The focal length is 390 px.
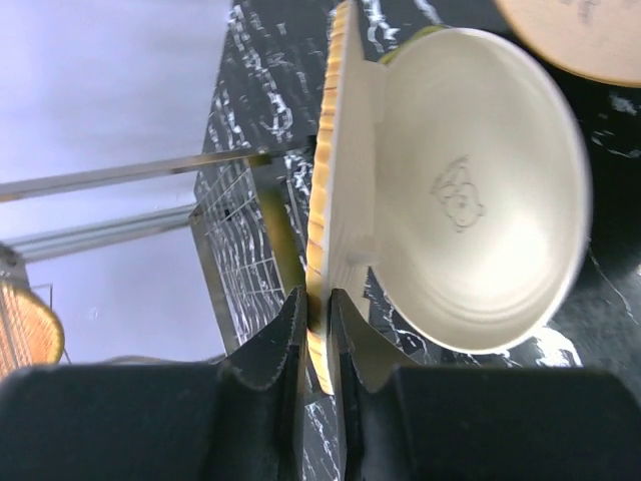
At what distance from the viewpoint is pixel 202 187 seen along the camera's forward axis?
35.14 inches

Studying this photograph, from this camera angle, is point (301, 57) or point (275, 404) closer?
point (275, 404)

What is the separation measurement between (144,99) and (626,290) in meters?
0.68

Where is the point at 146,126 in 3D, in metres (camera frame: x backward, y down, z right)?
(-0.696, -0.211, -0.317)

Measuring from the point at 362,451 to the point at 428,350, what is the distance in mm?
320

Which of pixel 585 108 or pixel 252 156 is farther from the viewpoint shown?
pixel 252 156

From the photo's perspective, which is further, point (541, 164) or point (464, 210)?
point (464, 210)

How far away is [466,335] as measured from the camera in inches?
9.99

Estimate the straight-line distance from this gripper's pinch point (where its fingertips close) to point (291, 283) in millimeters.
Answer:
273

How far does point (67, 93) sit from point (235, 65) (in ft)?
0.80

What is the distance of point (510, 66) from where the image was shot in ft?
0.64

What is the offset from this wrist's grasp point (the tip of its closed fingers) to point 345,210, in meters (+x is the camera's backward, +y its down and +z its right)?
(-0.002, -0.032, 0.010)

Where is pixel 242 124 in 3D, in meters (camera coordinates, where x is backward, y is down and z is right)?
(-0.607, -0.186, -0.126)

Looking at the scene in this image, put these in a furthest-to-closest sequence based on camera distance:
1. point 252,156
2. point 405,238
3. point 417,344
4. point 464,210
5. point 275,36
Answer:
point 275,36 > point 252,156 > point 417,344 > point 405,238 > point 464,210

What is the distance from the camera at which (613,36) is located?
0.537 ft

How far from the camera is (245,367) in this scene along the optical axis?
0.08 metres

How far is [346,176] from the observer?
15.4 cm

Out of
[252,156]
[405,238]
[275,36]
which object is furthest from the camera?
[275,36]

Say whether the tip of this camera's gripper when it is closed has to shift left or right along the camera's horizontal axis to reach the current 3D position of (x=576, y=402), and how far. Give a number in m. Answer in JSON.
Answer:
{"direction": "right", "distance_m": 0.022}

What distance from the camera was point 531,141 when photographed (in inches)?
8.34

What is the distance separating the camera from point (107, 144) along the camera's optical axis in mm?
691

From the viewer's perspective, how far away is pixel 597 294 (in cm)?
22.2

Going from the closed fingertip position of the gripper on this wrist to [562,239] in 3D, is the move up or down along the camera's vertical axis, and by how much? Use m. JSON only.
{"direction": "up", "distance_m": 0.022}

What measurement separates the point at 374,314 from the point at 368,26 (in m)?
0.28

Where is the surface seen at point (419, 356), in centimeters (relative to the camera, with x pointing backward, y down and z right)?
(-37.4, 10.6, 9.0)

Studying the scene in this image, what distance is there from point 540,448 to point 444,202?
26.2cm

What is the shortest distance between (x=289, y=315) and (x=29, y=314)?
53.0 cm
